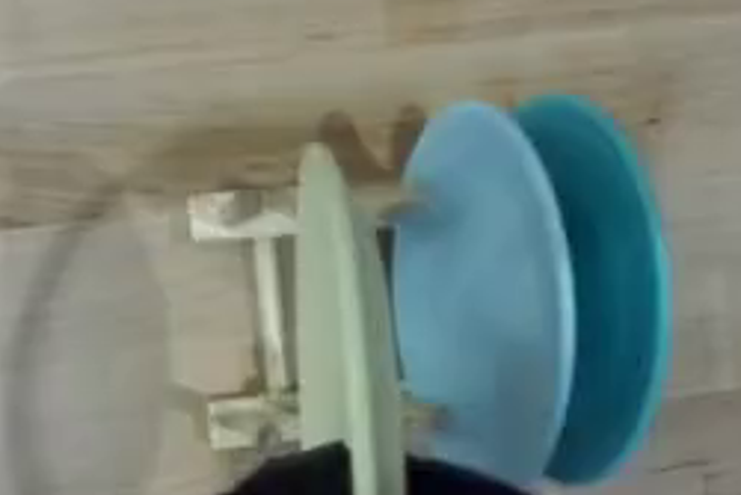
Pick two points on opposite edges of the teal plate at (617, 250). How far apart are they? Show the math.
Actual span ≈ 9.8 cm
Edge pixels: (583, 99), (616, 465)
Span in pixels = √((616 − 583)² + (465 − 99)²) = 367 px
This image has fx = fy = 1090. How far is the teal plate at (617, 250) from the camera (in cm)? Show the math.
Depth = focal length × actual span / span in pixels = 1090 × 9.8 / 367 = 29.1 cm
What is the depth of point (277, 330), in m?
0.363
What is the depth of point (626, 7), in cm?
38.7
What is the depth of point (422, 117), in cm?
37.6
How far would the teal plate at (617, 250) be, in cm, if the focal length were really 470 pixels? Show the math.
Depth = focal length × actual span / span in pixels = 470 × 9.8 / 367 = 12.6 cm
